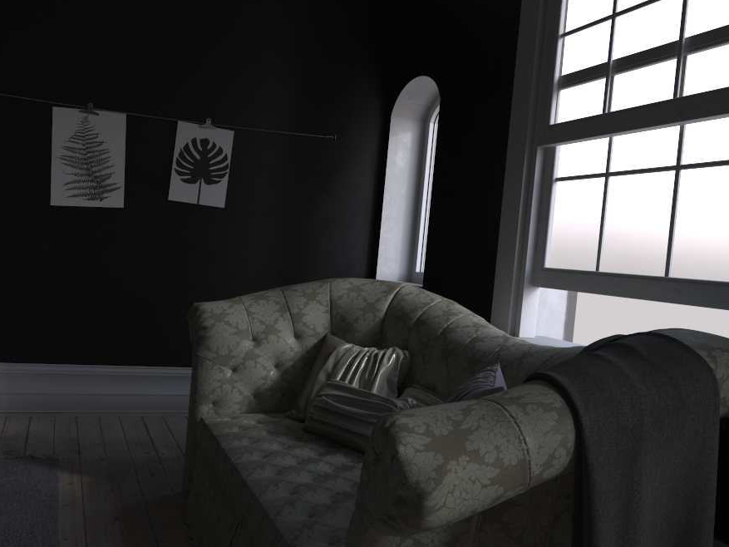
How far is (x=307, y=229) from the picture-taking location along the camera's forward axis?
5.72 m

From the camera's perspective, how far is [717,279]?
2.75 m

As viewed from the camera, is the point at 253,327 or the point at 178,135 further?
the point at 178,135

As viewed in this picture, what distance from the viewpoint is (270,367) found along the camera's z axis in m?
3.73

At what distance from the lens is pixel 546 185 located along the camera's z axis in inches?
148

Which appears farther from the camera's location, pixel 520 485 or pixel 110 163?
pixel 110 163

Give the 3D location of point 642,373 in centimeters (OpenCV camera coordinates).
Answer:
(59, 21, 156)

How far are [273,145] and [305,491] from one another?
3.58 m

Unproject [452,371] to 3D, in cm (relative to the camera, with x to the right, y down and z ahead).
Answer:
(39, 43, 322)

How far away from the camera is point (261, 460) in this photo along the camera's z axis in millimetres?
2812

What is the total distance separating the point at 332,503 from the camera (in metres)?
2.44

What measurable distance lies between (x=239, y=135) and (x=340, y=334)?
230 centimetres

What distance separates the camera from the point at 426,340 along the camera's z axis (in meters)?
3.47

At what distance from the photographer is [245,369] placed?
3665 millimetres

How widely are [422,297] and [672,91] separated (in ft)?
4.94

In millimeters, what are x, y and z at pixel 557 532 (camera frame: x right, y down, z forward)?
(447, 600, 1690)

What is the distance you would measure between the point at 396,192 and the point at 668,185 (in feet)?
10.0

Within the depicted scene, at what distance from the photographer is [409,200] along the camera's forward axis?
5.93 m

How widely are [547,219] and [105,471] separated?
2.66 metres

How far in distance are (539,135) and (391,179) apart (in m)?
2.21

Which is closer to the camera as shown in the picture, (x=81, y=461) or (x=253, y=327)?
(x=253, y=327)

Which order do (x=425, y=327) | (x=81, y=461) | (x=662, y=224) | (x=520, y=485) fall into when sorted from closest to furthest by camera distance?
(x=520, y=485) < (x=662, y=224) < (x=425, y=327) < (x=81, y=461)

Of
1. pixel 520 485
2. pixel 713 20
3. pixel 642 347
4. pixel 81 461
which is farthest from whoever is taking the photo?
pixel 81 461
